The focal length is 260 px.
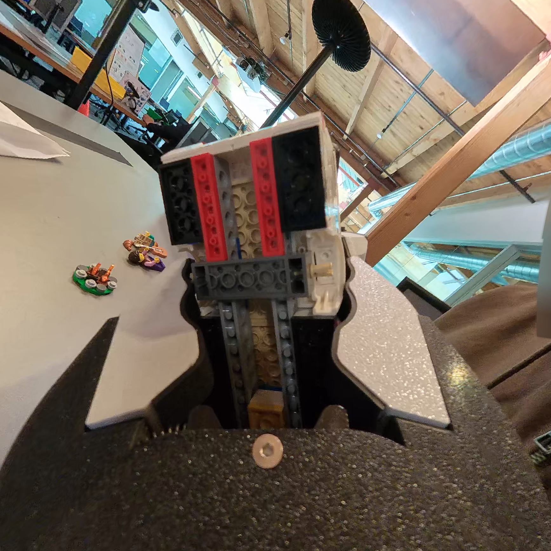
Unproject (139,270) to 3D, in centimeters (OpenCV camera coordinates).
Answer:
(-15.0, -0.5, 28.0)

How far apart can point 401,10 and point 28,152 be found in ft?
7.938

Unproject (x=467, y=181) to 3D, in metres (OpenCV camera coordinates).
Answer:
(3.045, -1.478, 4.128)

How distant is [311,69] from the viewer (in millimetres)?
1431

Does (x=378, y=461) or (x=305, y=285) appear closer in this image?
(x=378, y=461)

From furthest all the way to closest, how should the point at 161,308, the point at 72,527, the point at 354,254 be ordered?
1. the point at 354,254
2. the point at 161,308
3. the point at 72,527

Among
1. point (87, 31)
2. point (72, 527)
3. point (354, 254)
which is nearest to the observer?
point (72, 527)

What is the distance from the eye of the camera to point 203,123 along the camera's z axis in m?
1.758

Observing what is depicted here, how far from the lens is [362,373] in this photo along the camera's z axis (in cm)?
6.9

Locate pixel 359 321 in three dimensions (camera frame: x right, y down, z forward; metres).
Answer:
(0.028, 0.016, 0.085)

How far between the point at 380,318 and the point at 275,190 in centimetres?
5.8

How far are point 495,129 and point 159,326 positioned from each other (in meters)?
2.179

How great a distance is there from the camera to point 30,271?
18.0 centimetres

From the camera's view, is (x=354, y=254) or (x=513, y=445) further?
(x=354, y=254)

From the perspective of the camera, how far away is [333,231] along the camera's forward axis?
3.82 inches

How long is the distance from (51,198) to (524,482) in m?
0.370

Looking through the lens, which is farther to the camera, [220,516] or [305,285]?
[305,285]

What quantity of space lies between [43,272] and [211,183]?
6.96 inches

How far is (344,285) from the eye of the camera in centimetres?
10.7

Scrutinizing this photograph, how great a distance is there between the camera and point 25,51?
4.508ft

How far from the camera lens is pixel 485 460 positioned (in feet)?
0.172

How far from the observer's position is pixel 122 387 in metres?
0.064

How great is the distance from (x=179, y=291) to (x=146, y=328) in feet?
0.068
